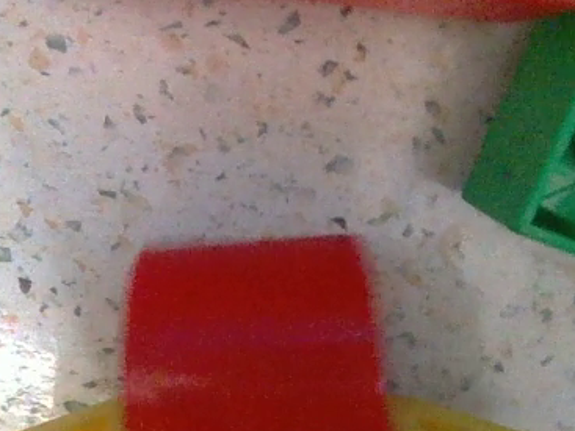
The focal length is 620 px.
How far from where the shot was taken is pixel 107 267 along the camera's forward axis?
8.8cm

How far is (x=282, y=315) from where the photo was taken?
0.07 metres

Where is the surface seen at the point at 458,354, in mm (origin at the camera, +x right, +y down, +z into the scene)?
(25, 21, 93)

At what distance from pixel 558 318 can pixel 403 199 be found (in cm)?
2.9

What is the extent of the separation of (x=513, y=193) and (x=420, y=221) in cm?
2.0

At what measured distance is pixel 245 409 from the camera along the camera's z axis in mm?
70

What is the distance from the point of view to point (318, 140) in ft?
0.28

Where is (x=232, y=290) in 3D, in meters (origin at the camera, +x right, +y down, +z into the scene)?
(-0.007, 0.009, 0.075)

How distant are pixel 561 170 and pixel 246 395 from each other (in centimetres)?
5.0

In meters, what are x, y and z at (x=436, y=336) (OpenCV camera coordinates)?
(0.022, 0.018, 0.092)

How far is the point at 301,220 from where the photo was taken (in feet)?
0.29

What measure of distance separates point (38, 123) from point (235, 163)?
28 millimetres

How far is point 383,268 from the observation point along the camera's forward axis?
9.0 cm

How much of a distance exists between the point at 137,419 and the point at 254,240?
0.03 m

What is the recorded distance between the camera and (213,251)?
83mm

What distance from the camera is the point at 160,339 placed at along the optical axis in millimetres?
72

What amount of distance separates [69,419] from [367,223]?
4.8 cm

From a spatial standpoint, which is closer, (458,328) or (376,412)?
(376,412)

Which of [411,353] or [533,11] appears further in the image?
[411,353]

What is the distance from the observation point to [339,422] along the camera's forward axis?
7.0 cm
